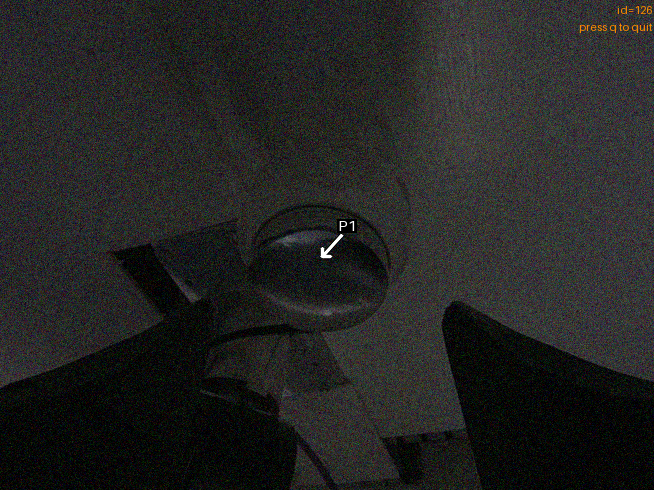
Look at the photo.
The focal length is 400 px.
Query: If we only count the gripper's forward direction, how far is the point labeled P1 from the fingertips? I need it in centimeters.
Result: 0.8 centimeters
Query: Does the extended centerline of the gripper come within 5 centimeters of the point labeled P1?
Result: Yes
